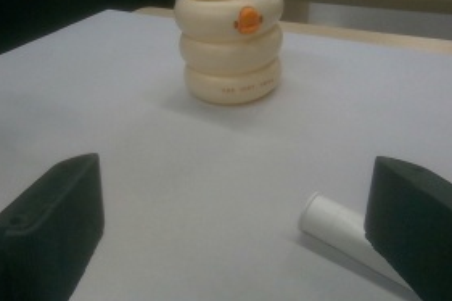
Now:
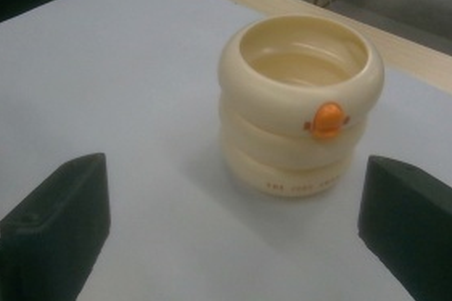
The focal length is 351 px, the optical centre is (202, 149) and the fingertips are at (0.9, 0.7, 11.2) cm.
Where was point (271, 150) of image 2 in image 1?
[218, 60]
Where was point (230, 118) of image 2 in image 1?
[189, 47]
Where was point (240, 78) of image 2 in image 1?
[190, 9]
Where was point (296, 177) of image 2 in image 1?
[242, 79]
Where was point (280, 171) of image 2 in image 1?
[229, 77]
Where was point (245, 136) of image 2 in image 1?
[200, 55]
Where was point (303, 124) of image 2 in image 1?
[233, 24]
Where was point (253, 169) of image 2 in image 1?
[210, 84]
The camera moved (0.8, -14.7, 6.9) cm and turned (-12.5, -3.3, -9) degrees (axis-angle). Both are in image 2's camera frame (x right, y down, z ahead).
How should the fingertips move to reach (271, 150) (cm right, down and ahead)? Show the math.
In image 1: (218, 60)
Lens distortion: small
With the camera's turn undone = (218, 60) rotated by (12.5, 3.3, 9) degrees = (262, -22)
Disparity in y = -22 − 150 = -172 px
Pixels from centre = -22 − 149 = -171 px
Depth = (focal length × move down − pixels from centre × move ahead) ÷ disparity = (351 × (-14.7) − (-171) × 6.9) ÷ (-172) = (-5159.7 − (-1179.9)) ÷ (-172) = -3979.8 ÷ (-172) = 23.1 cm
Right of the camera = (x − centre x) × depth ÷ focal length = (271 − 202) × 23.1 ÷ 351 = 4.5 cm
Down from the camera = (y − centre y) × depth ÷ focal length = (150 − 149) × 23.1 ÷ 351 = 0.1 cm
Offset = (right, down, depth) − fingertips = (4.5, 0.1, 23.1) − (0.9, 0.7, 11.2) = (3.6, -0.6, 11.9) cm
Between the fingers? no
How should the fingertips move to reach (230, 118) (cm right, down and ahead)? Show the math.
In image 1: (189, 47)
Lens distortion: small
With the camera's turn undone = (189, 47) rotated by (12.5, 3.3, 9) degrees = (233, -42)
Disparity in y = -42 − 118 = -160 px
Pixels from centre = -42 − 149 = -191 px
Depth = (focal length × move down − pixels from centre × move ahead) ÷ disparity = (351 × (-14.7) − (-191) × 6.9) ÷ (-160) = (-5159.7 − (-1317.9)) ÷ (-160) = -3841.8 ÷ (-160) = 24.0 cm
Right of the camera = (x − centre x) × depth ÷ focal length = (230 − 202) × 24.0 ÷ 351 = 1.9 cm
Down from the camera = (y − centre y) × depth ÷ focal length = (118 − 149) × 24.0 ÷ 351 = -2.1 cm
Offset = (right, down, depth) − fingertips = (1.9, -2.1, 24.0) − (0.9, 0.7, 11.2) = (1.0, -2.8, 12.8) cm
Between the fingers? no
